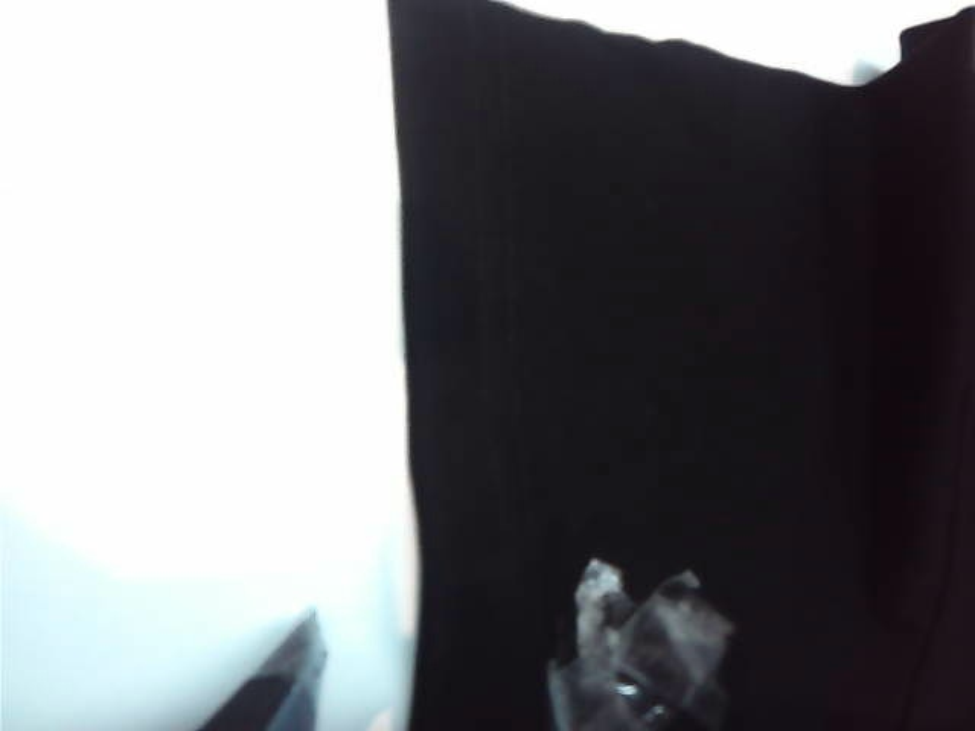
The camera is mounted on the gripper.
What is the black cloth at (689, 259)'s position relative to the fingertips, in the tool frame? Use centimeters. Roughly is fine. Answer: 5 right, 2 up, 9 forward
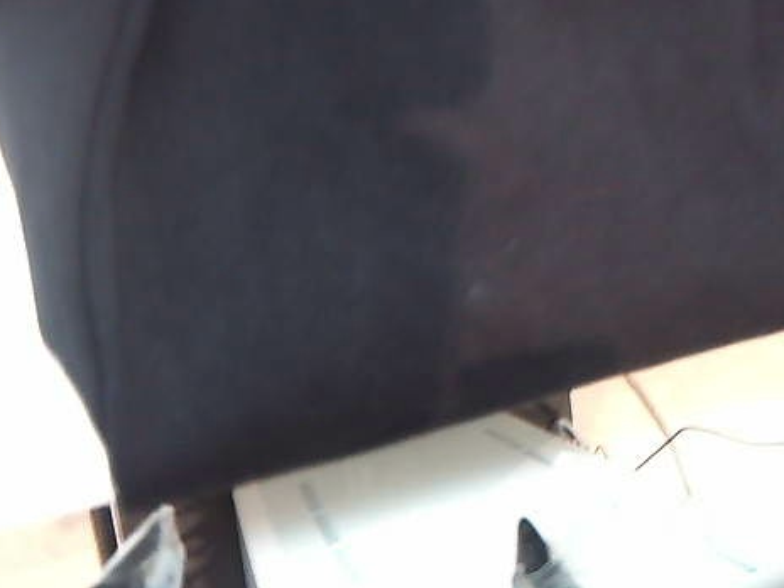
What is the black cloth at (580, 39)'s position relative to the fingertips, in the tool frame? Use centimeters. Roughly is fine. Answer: 4 right, 4 up, 8 forward
